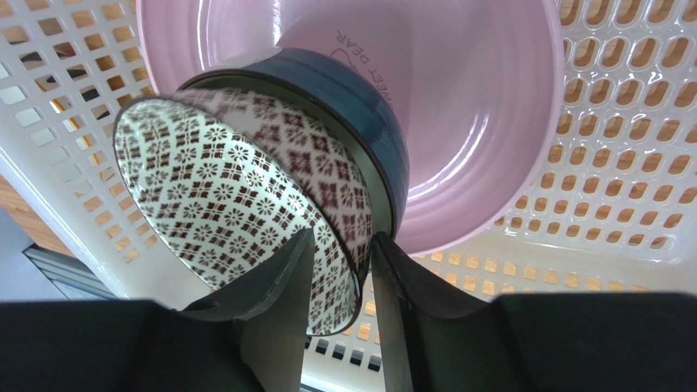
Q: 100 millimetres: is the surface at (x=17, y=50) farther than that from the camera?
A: Yes.
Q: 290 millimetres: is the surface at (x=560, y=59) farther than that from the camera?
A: No.
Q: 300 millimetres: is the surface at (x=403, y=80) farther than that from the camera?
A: No.
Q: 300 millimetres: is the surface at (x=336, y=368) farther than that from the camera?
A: No.
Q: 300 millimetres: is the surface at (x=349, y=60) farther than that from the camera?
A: No.
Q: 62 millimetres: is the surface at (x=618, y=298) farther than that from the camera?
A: No.
